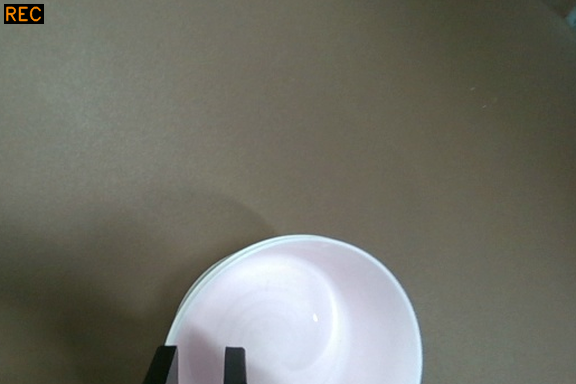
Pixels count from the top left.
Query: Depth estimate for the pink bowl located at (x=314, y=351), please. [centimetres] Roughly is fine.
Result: 21
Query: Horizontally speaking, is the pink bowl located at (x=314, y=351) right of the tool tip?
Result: yes
